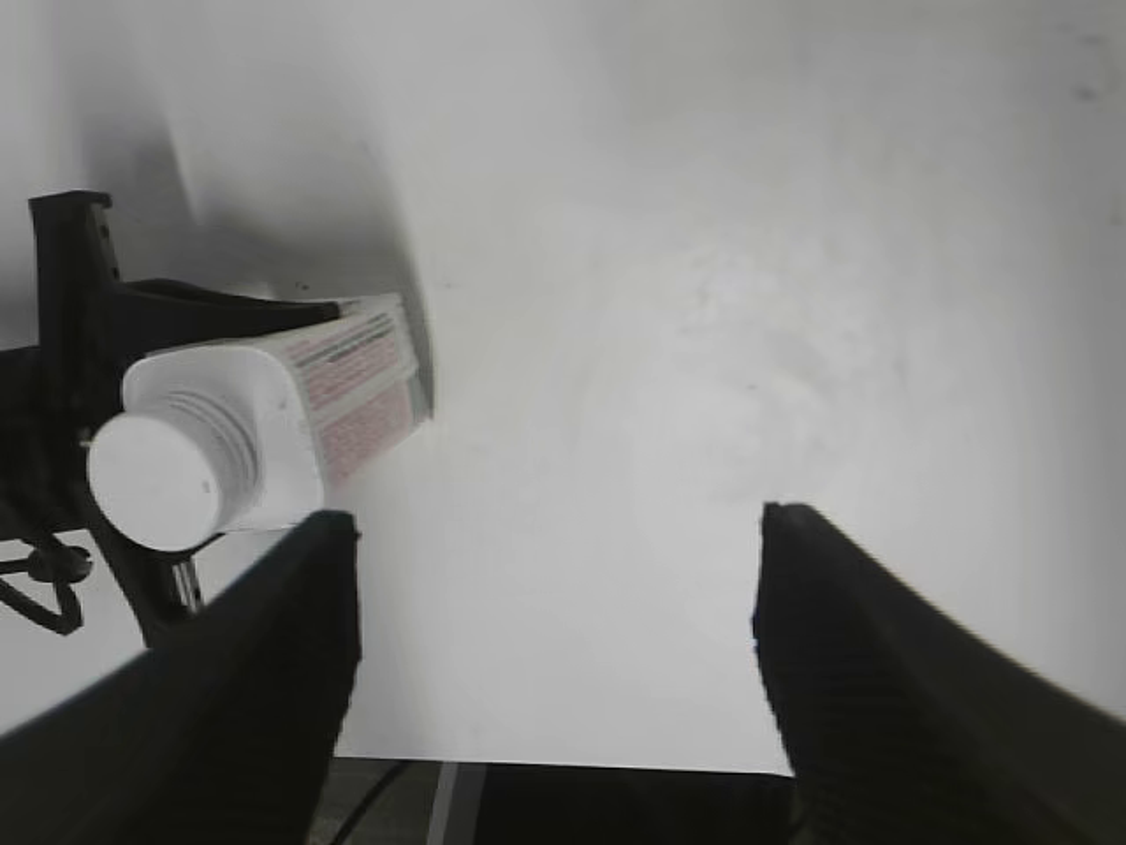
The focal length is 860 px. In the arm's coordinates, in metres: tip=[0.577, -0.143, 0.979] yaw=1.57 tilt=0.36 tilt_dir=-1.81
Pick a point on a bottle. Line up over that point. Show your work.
Bottle: pixel (236, 435)
Going straight down, the gripper lands at: (744, 282)
Error right in the image: about -0.122 m
Error up in the image: about -0.028 m
Image right, in the arm's axes = (cos(yaw), sin(yaw)) = (cos(1.57), sin(1.57)) = (0.001, 1.000)
Image up, in the arm's axes = (-sin(yaw), cos(yaw)) = (-1.000, 0.001)
Move = error right * image right + error up * image up = -0.122 * (0.001, 1.000) + (-0.028) * (-1.000, 0.001) = (0.028, -0.122) m
Goal = tip + move = (0.577, -0.143) + (0.028, -0.122) = (0.605, -0.265) m
Length of the move = sqrt(0.028^2 + (-0.122)^2) = 0.125 m
Lined up before moving (within 0.02 m)? 0.125 >= 0.02, so no
